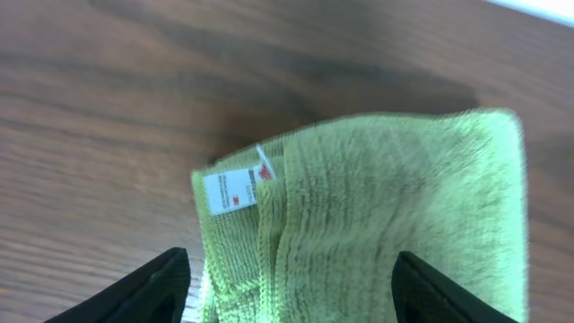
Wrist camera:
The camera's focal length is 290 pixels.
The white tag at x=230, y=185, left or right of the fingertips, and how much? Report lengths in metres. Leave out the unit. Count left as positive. 0.026
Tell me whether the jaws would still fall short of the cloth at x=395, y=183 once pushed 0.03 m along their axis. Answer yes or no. yes
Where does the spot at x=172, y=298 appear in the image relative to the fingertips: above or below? below
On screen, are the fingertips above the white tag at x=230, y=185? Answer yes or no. no
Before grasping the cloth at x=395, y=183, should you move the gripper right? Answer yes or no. yes
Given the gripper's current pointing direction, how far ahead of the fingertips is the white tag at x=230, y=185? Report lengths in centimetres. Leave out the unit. 4.5
